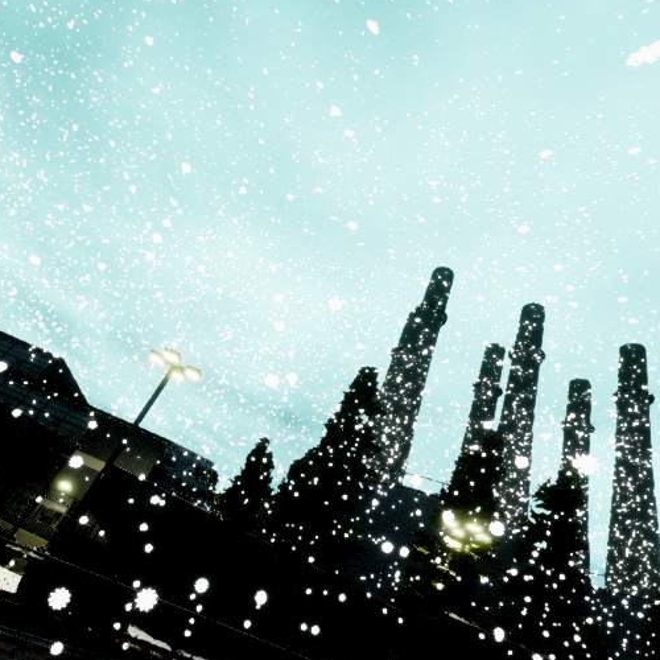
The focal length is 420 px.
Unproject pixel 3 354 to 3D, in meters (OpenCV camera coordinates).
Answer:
(-20.28, 1.62, 25.74)

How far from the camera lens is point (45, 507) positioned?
1892cm

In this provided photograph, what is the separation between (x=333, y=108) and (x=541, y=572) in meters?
27.9

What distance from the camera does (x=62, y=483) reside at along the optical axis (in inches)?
760

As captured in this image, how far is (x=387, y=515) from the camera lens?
29.5 m

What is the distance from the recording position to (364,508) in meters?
30.7

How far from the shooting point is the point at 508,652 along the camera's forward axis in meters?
15.2

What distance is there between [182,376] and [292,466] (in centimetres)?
1359

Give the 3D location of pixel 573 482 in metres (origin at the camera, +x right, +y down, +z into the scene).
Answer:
(15.53, 9.85, 26.57)

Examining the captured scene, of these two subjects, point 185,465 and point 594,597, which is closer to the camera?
point 185,465

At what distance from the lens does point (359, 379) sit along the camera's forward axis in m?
30.1

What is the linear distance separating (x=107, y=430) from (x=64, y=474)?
8.94 feet

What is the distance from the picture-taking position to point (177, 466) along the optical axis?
80.7 feet

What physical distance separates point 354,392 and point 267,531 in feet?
36.5

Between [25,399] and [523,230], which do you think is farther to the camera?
[25,399]

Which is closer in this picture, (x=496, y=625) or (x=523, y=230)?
(x=523, y=230)

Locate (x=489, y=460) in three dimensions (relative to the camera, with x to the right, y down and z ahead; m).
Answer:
(9.69, 8.05, 25.42)

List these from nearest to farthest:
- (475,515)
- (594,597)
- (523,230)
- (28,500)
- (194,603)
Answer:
1. (523,230)
2. (194,603)
3. (28,500)
4. (475,515)
5. (594,597)

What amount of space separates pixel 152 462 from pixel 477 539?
17.9m

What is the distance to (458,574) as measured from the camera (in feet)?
67.0

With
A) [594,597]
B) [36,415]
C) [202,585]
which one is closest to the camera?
[202,585]

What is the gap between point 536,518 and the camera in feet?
85.2

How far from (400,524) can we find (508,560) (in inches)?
305
